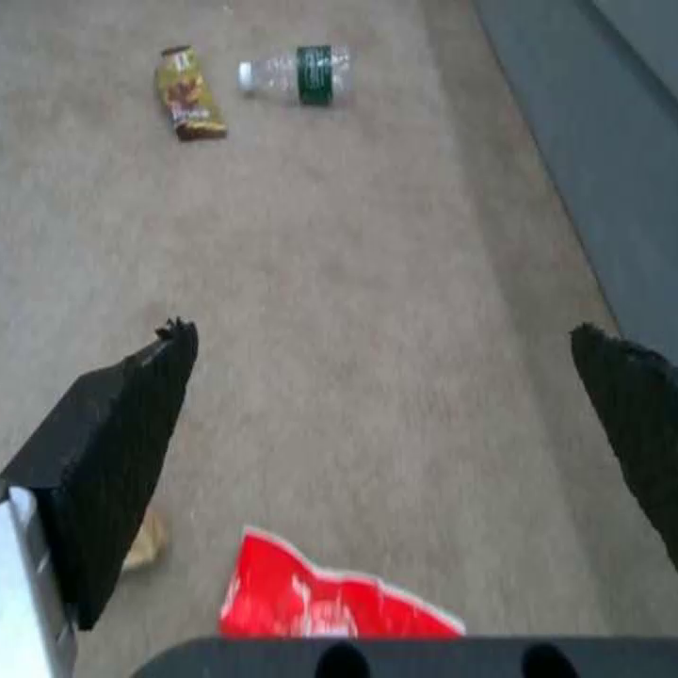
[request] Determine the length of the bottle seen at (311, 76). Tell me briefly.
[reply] It's about 17.3 centimetres long.
